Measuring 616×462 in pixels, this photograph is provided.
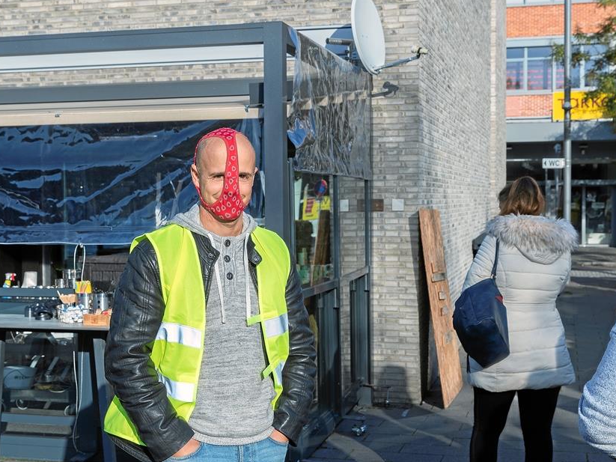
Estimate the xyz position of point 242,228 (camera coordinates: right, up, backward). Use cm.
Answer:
(-22, 1, -304)

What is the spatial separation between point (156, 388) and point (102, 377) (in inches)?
134

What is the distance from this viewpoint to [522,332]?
16.1ft

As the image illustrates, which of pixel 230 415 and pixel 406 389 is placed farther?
pixel 406 389

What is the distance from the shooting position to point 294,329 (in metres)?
3.14

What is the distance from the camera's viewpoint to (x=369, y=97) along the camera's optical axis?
832cm

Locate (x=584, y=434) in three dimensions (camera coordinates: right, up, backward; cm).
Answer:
(71, -53, -234)

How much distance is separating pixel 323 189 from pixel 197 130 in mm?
1583

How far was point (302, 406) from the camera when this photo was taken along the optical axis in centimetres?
304

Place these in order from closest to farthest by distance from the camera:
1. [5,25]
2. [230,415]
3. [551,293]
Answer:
[230,415]
[551,293]
[5,25]

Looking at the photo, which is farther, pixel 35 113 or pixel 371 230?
pixel 371 230

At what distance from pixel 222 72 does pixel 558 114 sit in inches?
918

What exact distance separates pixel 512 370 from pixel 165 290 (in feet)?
8.52

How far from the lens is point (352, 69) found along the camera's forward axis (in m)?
7.53

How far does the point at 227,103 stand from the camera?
238 inches

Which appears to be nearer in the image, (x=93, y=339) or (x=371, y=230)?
(x=93, y=339)

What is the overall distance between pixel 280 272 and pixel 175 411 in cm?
60

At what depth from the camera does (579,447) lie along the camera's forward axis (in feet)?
22.8

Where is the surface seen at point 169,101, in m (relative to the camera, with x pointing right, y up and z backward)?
(-1.00, 0.94, -6.40)

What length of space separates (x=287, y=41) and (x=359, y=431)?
3.26 m

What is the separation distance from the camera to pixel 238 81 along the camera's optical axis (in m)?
6.27

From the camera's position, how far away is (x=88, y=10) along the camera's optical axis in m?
8.70

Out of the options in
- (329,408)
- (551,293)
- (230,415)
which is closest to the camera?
(230,415)
